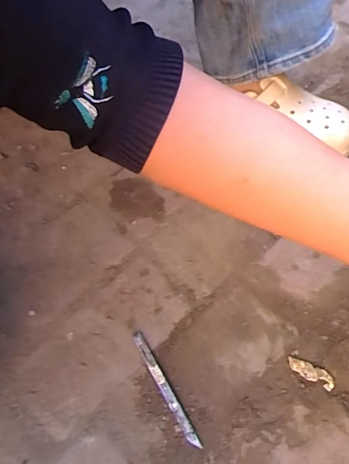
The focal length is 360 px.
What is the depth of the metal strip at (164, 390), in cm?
40.9
